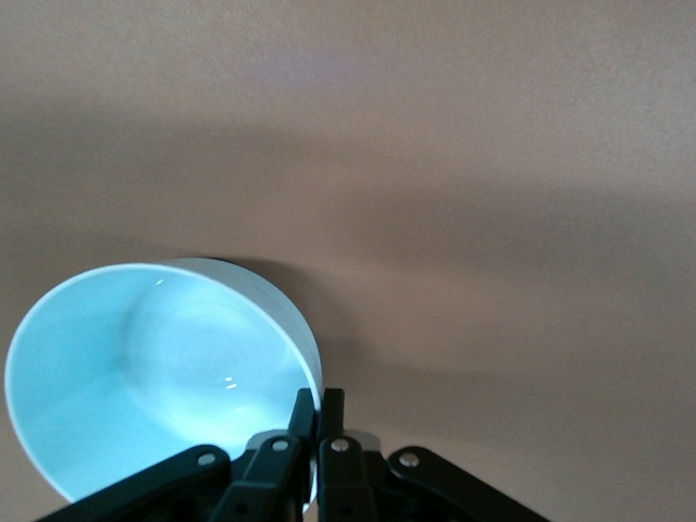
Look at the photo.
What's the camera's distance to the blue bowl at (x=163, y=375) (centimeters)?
Approx. 18.6 cm
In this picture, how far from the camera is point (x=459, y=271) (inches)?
Approx. 6.5 in
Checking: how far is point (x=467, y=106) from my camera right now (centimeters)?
Approx. 14.8 cm
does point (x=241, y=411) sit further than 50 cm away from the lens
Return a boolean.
False
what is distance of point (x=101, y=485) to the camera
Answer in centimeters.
Approx. 16.3 cm
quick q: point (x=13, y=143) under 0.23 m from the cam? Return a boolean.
True
